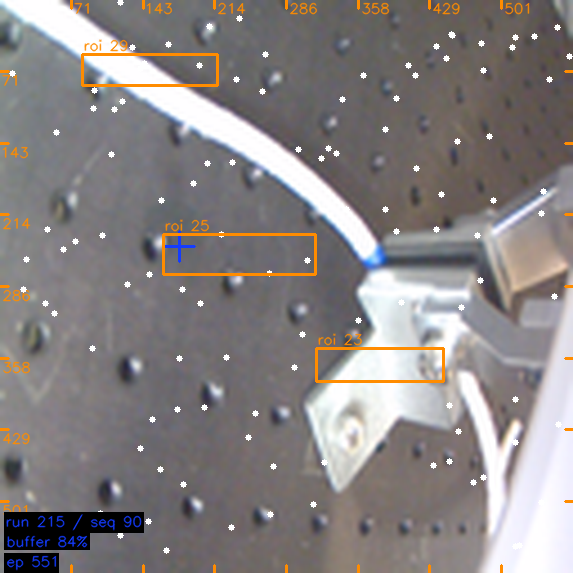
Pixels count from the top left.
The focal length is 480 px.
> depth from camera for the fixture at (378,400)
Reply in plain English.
It's about 165 mm away.
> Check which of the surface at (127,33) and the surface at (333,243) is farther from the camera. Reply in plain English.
My answer is the surface at (333,243).
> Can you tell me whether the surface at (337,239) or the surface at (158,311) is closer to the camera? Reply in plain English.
The surface at (158,311) is closer to the camera.
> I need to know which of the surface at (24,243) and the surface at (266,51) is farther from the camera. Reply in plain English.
The surface at (266,51) is further.
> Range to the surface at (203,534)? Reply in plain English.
It's roughly 128 mm from the lens.
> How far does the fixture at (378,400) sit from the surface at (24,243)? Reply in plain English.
It's about 120 mm.
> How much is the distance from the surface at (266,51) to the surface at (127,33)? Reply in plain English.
About 45 mm.
